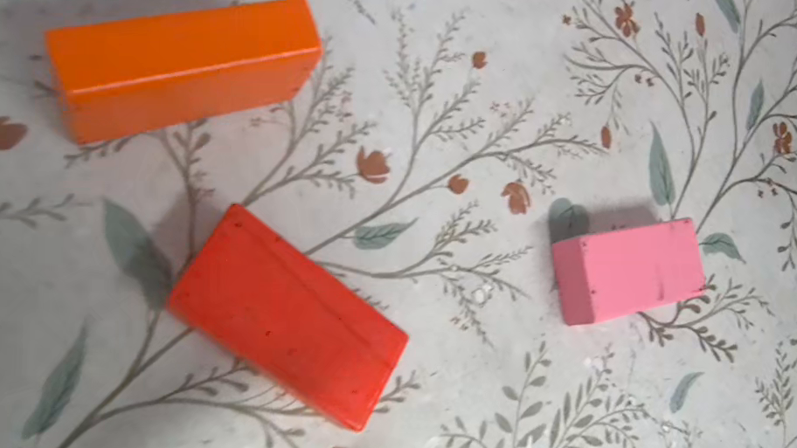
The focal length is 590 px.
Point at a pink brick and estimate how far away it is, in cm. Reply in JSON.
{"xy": [626, 272], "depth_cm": 21.0}
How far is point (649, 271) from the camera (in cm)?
21.6
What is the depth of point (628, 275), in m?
0.211
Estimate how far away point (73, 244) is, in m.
0.144
